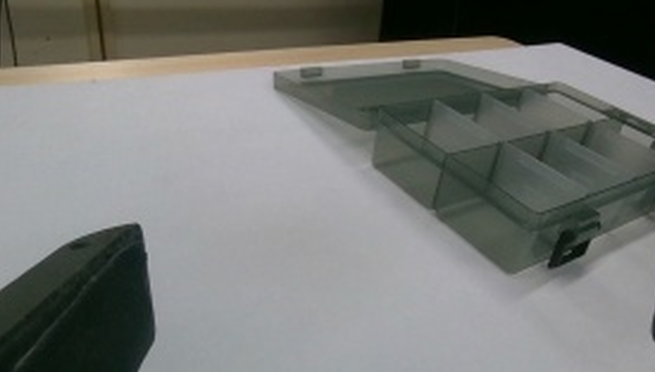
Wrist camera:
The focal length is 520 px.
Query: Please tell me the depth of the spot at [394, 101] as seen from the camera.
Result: 43.7 cm.
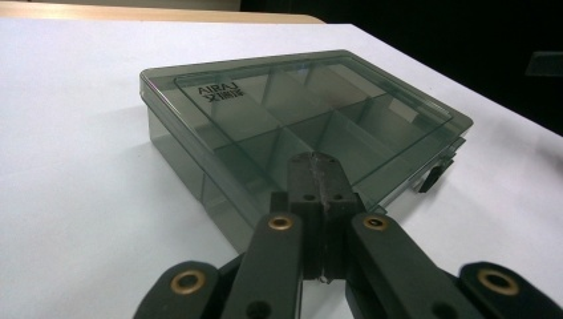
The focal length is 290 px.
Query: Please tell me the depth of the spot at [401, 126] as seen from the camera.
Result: 20.1 cm.
